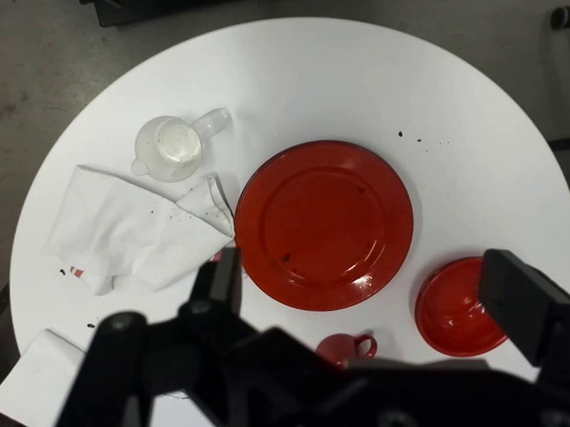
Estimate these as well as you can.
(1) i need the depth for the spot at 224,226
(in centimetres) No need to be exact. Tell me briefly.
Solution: From where the picture was taken, the spot at 224,226 is about 65cm away.
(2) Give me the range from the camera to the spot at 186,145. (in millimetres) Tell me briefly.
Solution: The estimated depth of the spot at 186,145 from the camera is 547mm.
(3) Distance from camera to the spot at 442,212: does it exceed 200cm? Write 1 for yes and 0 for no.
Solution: 0
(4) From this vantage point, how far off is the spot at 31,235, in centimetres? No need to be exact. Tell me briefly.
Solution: The spot at 31,235 sits 65cm from the camera.
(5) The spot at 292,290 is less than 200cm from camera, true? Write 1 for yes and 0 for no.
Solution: 1
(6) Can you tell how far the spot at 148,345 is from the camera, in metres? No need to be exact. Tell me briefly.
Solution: The spot at 148,345 sits 0.10m from the camera.
